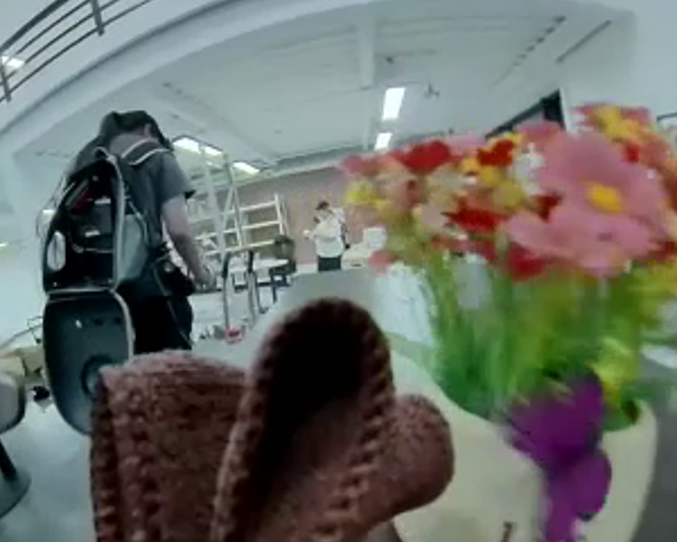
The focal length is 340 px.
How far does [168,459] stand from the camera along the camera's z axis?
0.052 meters

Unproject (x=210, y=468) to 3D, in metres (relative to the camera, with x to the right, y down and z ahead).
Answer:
(-0.023, 0.038, 0.056)

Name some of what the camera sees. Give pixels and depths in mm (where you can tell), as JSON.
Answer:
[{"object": "pot", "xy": [520, 497]}, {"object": "cloth", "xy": [244, 450], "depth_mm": 54}]

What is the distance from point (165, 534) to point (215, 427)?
0.024m

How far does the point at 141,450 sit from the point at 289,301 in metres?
0.700

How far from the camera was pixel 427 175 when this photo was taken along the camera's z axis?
16.0cm

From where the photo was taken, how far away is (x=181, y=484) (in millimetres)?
51

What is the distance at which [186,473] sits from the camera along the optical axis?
0.053 m

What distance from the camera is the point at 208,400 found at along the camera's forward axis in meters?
0.064

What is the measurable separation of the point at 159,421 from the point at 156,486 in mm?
13

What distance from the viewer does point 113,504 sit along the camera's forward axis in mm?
45

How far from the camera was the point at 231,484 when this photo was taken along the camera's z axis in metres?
0.052

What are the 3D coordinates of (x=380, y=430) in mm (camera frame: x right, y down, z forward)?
(10, 29, 64)

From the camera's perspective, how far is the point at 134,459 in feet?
0.159
